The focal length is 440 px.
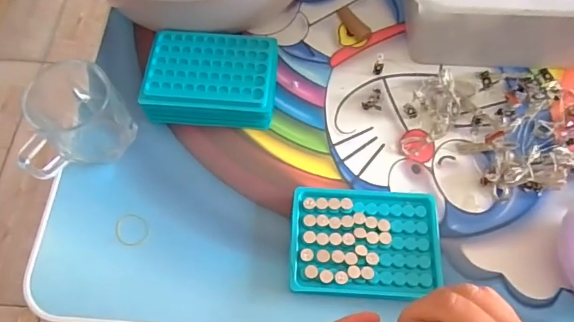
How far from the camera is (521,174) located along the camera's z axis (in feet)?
1.364

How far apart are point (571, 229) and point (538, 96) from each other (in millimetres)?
166

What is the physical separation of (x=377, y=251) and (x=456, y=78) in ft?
0.758

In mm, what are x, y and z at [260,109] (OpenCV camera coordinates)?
(-27, -52, 435)

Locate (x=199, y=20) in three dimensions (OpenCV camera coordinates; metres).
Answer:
(-0.096, -0.154, 0.479)

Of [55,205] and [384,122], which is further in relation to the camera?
[384,122]

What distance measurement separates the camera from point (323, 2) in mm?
538

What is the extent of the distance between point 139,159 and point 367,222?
0.770 feet

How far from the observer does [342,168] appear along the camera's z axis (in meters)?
0.443

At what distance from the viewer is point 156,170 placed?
0.441 m

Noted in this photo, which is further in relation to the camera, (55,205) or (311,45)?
(311,45)

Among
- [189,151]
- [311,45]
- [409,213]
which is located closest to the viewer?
[409,213]

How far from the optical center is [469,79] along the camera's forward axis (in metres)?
0.486

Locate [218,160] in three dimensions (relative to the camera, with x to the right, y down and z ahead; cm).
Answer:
(-6.9, 0.0, 44.3)

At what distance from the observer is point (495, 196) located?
424 millimetres

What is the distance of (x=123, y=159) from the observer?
44.0 cm

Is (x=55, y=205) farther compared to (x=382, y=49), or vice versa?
(x=382, y=49)

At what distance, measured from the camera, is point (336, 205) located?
40.5 cm

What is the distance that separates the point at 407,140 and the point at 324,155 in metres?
0.087

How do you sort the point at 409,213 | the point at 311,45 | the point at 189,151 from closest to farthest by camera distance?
the point at 409,213
the point at 189,151
the point at 311,45

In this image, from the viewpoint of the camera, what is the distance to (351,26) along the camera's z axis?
1.697 feet

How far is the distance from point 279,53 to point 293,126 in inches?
3.81

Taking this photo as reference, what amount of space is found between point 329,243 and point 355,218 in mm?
34
